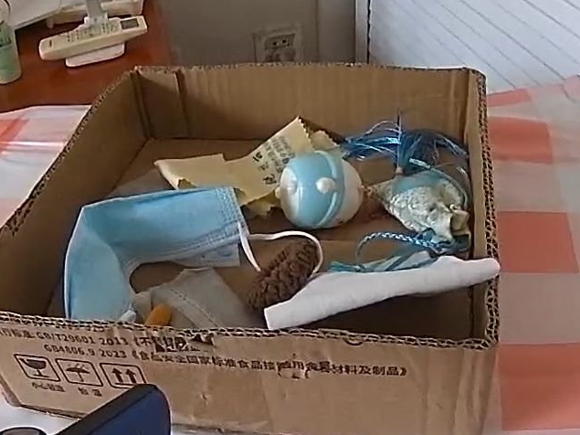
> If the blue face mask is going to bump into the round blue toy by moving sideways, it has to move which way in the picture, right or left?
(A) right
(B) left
(A)
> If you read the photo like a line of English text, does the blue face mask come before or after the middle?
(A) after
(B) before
(B)
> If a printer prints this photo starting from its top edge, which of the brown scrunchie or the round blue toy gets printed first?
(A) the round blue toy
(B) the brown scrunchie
(A)
